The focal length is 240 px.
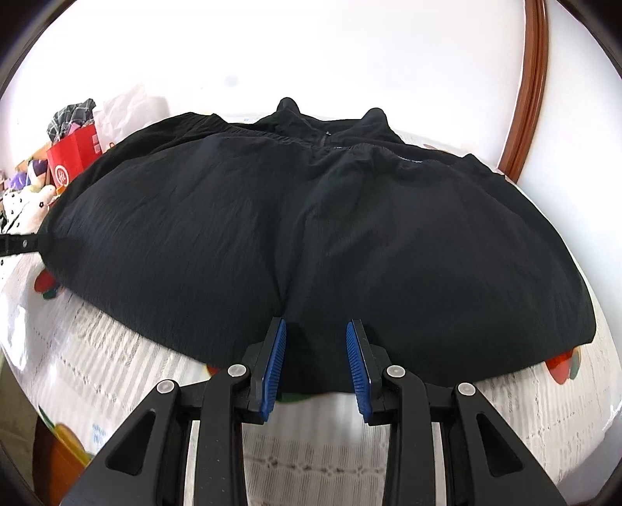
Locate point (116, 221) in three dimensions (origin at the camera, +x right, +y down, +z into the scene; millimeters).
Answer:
(-163, -36, 141)

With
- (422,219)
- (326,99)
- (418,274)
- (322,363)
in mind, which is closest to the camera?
(322,363)

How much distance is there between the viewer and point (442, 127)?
1.593 ft

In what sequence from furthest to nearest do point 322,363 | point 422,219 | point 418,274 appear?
point 422,219 > point 418,274 > point 322,363

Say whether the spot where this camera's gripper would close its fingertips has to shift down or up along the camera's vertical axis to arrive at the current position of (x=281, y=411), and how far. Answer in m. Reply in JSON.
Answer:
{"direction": "down", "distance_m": 0.031}

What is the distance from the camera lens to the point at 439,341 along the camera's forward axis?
113 mm

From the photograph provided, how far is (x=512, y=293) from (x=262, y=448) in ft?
0.585

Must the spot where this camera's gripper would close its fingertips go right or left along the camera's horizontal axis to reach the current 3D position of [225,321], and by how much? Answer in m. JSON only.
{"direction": "left", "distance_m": 0.049}

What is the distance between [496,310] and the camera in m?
0.119

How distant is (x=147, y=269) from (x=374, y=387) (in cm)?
14.2

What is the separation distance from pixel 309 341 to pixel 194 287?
0.231ft

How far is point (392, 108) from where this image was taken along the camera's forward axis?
481 millimetres

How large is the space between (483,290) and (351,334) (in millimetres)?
98

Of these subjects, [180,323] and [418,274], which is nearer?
[180,323]

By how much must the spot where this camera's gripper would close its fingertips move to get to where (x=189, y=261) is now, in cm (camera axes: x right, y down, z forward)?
(-7.8, -3.9, 0.0)

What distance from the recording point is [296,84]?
1.519 ft

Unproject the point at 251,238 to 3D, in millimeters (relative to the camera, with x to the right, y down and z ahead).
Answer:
(-41, -17, 144)

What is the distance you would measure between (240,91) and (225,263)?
1.929 ft

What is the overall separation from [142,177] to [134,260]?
106 millimetres

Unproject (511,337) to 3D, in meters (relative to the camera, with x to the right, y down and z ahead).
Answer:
(0.122, 0.045, 0.108)

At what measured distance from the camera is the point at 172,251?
5.19 inches

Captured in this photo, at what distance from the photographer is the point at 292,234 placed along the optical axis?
0.504 feet

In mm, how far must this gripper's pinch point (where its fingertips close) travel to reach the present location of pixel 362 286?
35

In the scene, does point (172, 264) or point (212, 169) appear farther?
point (212, 169)

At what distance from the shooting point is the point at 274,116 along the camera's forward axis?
1.117 feet

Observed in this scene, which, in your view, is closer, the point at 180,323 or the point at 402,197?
the point at 180,323

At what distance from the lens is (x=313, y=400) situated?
100 mm
